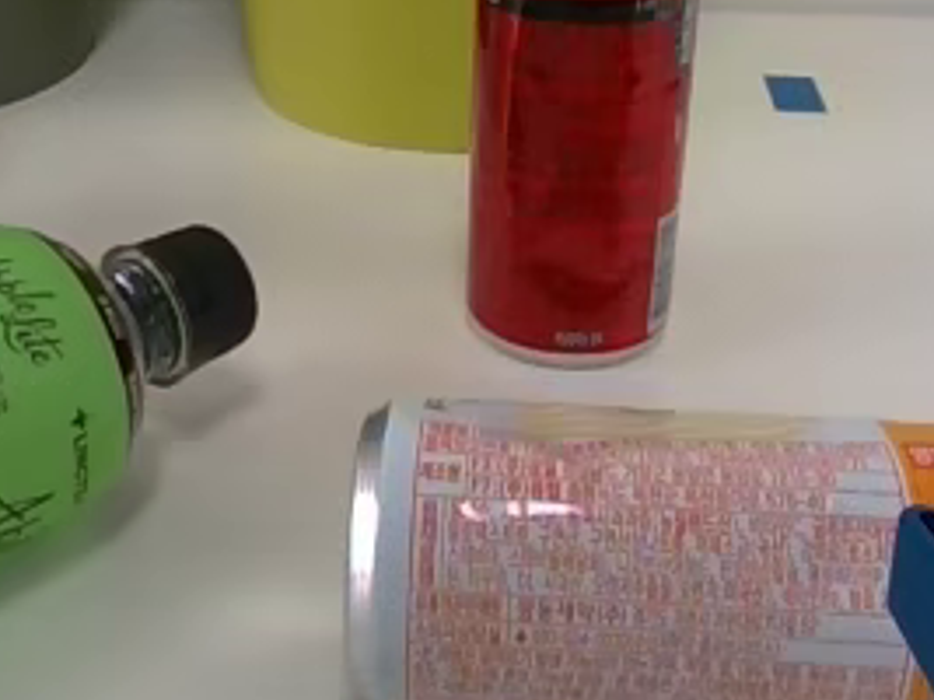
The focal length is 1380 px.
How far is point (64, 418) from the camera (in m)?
0.25
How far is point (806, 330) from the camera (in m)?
0.36
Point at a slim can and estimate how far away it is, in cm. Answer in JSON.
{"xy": [498, 561], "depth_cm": 21.2}
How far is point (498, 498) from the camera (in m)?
0.22
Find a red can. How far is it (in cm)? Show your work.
Pixel: (585, 47)
Edges: (476, 127), (682, 141)
Apparent size = √((682 - 476)² + (141 - 127)²) = 206 px
True size ≈ 4.9 cm
Depth = focal length · true size / apparent size = 1380 · 4.9 / 206 = 32.8 cm
